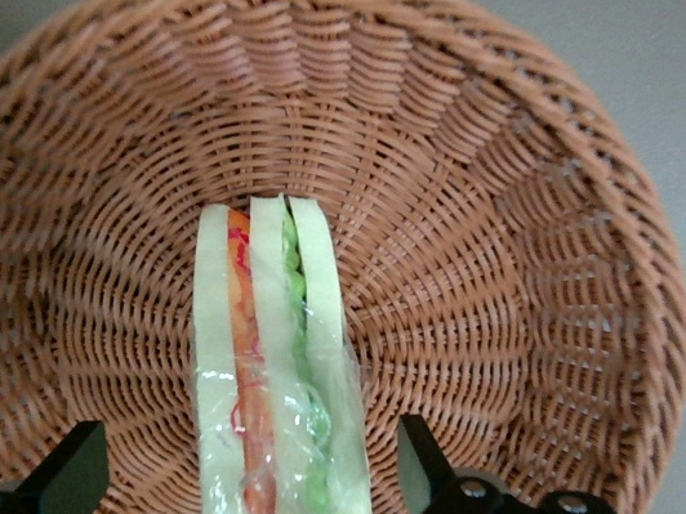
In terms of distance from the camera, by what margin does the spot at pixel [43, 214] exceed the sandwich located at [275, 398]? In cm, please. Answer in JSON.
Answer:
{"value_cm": 5.5}
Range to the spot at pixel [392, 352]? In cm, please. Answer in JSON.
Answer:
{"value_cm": 21.8}
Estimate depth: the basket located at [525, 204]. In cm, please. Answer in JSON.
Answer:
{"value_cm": 19.6}
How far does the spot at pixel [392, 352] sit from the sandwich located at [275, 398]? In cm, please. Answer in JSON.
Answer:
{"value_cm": 8.2}
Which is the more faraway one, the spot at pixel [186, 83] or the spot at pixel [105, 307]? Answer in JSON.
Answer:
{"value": "spot at pixel [105, 307]"}
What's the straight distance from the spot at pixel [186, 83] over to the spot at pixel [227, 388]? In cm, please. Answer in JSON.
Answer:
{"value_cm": 11.5}
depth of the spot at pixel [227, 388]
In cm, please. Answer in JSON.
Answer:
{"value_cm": 15.0}
